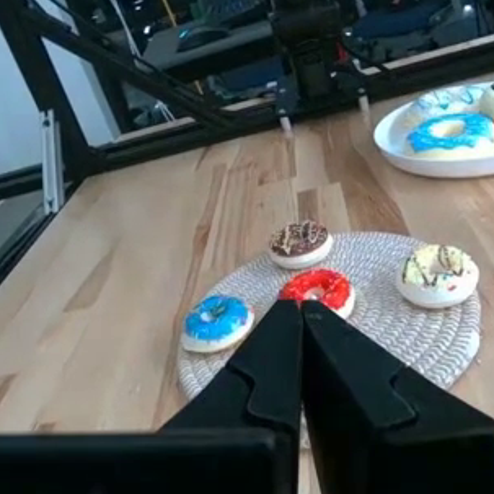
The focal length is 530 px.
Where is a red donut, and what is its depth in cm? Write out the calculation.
Pixel: (321, 284)
Opposite edges: (290, 280), (354, 298)
Size in pixels = sqrt((354 - 290)**2 + (298 - 280)**2) = 66 px
Actual size ~ 4.3 cm
Depth = focal length * actual size / size in pixels = 530 * 4.3 / 66 = 34.5 cm
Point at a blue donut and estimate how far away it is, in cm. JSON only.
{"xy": [478, 127], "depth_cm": 46.1}
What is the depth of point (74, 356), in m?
0.39
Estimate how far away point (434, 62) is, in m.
0.73
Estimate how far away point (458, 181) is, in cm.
45.5
